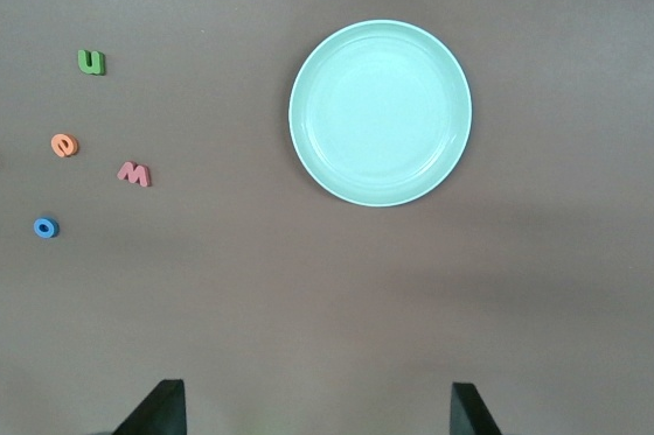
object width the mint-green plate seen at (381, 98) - 19.7 cm
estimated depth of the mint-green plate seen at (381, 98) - 50.4 cm
